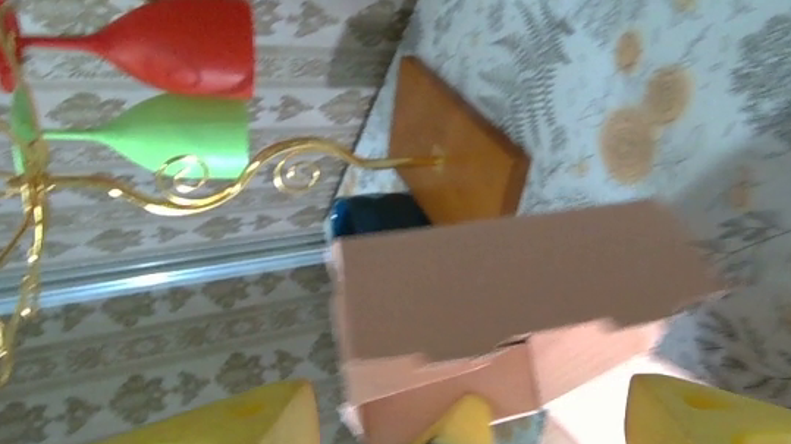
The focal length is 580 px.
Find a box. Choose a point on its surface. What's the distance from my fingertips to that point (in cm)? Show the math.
Where the fingertips would meet: at (472, 405), depth ≈ 9.3 cm
Box: at (511, 311), depth ≈ 13.9 cm
Forward = object depth − fingertip depth = 13.9 − 9.3 = 4.6 cm
Right of the fingertips ≈ 1.0 cm
Down from the fingertips ≈ -0.5 cm
Total distance = √(forward² + right² + down²) = √(4.6² + 1.0² + (-0.5)²) = 4.7 cm
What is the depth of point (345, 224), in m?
0.572
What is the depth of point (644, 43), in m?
0.324
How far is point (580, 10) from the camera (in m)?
0.367
